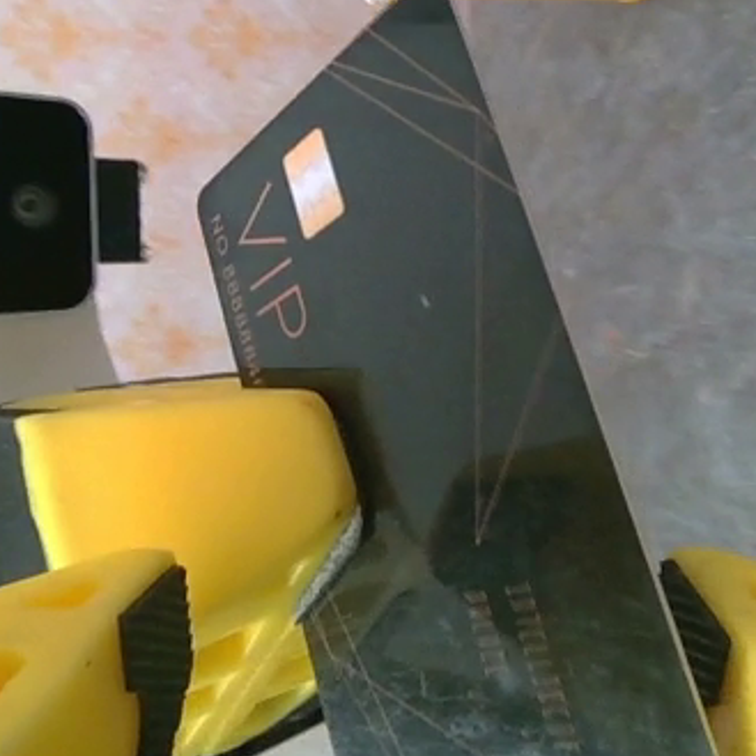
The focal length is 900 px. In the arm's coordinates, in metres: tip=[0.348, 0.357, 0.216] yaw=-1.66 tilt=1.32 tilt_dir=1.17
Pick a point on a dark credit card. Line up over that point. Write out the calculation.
Dark credit card: pixel (407, 352)
Spot straight below the gripper: (428, 586)
Gap right in the image ≈ -0.006 m
Gap up in the image ≈ 0.024 m
Image right, in the arm's axes = (cos(yaw), sin(yaw)) = (cos(-1.66), sin(-1.66)) = (-0.089, -0.996)
Image up, in the arm's axes = (-sin(yaw), cos(yaw)) = (0.996, -0.089)
Move = gap right × image right + gap up × image up = -0.006 × (-0.089, -0.996) + 0.024 × (0.996, -0.089) = (0.024, 0.004) m
Target = tip + move = (0.348, 0.357) + (0.024, 0.004) = (0.372, 0.361) m
Length of the move = √(0.024² + 0.004²) = 0.024 m
Already lined up (within 0.02 m)? 0.024 ≥ 0.02, so no
